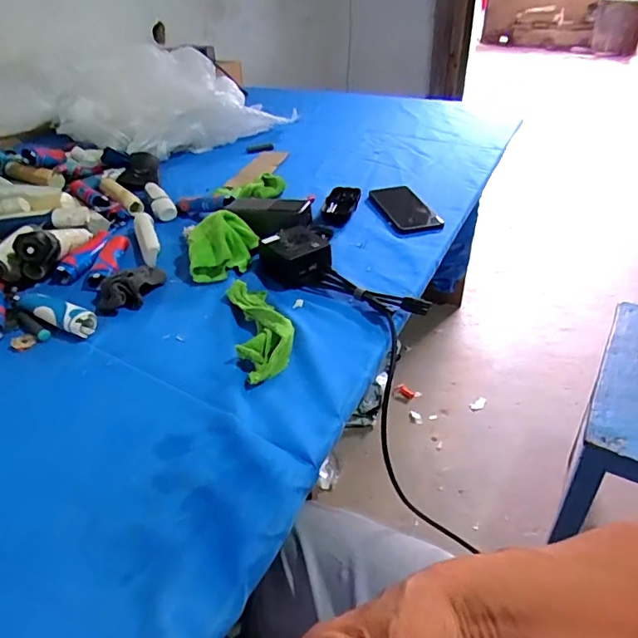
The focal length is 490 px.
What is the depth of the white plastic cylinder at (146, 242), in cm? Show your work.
Edge pixels: (139, 212), (155, 266)
Physical size across the line of sight ≈ 8.7 cm
Apparent size = √((155 - 139)² + (266 - 212)²) = 56 px
Distance from the camera = focal length × physical size / apparent size = 490 × 8.7 / 56 = 76.1 cm
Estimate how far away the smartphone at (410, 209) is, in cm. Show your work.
Edge pixels: (369, 192), (443, 225)
Physical size across the line of sight ≈ 14.0 cm
Apparent size = √((443 - 369)² + (225 - 192)²) = 81 px
Distance from the camera = focal length × physical size / apparent size = 490 × 14.0 / 81 = 84.7 cm
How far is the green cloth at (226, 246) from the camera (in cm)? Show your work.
Edge pixels: (186, 240), (259, 240)
Physical size across the line of sight ≈ 10.4 cm
Apparent size = 259 - 186 = 73 px
Distance from the camera = focal length × physical size / apparent size = 490 × 10.4 / 73 = 69.8 cm
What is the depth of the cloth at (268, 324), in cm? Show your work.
Edge pixels: (238, 279), (256, 385)
Physical size across the line of sight ≈ 12.6 cm
Apparent size = √((256 - 238)² + (385 - 279)²) = 108 px
Distance from the camera = focal length × physical size / apparent size = 490 × 12.6 / 108 = 57.2 cm
